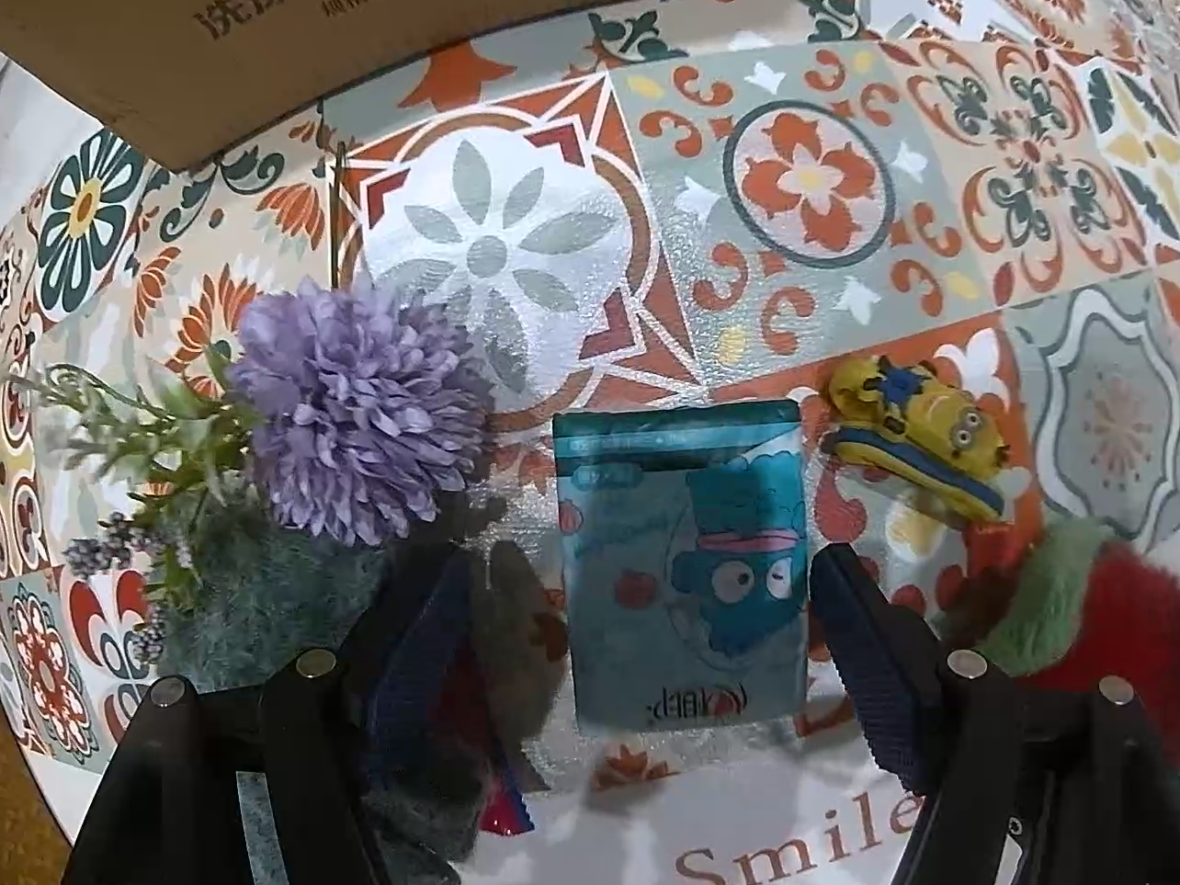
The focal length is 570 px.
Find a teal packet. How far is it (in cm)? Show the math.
Location: (685, 550)
Opposite edges: (564, 574), (807, 560)
Span in pixels = √((807 − 564)² + (574 − 560)²) = 243 px
Physical span ≈ 5.0 cm
Depth = focal length × physical span ÷ span in pixels = 570 × 5.0 ÷ 243 = 11.7 cm
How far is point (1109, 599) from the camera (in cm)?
9.0
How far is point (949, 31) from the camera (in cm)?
15.2
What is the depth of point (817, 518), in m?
0.138
